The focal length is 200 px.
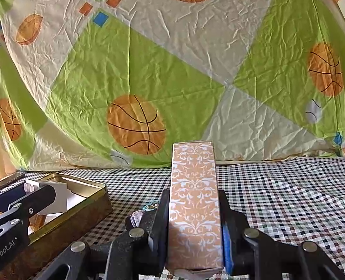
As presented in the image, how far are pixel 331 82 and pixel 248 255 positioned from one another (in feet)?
1.87

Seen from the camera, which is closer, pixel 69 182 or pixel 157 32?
pixel 69 182

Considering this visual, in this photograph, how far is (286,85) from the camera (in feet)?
1.41

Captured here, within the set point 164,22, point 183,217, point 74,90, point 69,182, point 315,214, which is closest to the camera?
point 183,217

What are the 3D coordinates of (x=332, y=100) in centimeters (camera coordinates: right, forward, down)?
(44.7, 40.6, -11.6)

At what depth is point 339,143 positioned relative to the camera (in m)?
0.42

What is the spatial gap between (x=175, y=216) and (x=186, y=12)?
492 millimetres

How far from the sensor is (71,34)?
0.46 metres

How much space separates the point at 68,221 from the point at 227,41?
49.9 cm

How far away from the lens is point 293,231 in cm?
21.5

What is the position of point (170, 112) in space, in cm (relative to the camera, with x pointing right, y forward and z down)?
(-0.6, 47.8, -6.7)

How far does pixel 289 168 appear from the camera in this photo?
1.362ft

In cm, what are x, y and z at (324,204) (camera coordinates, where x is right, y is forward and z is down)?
(26.5, 25.3, 11.5)

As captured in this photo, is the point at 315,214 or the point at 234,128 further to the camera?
the point at 234,128

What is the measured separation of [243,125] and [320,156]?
25.9 cm

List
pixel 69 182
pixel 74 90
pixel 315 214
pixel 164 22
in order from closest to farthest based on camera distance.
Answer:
pixel 315 214
pixel 69 182
pixel 164 22
pixel 74 90

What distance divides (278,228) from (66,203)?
27.8cm

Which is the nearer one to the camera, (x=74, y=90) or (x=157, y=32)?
(x=157, y=32)

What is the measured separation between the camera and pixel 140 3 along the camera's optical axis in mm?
425

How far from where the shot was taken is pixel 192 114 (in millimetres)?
474

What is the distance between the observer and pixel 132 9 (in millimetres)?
430

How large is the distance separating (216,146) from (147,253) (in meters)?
0.44

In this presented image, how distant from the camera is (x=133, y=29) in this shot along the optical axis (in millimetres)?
442
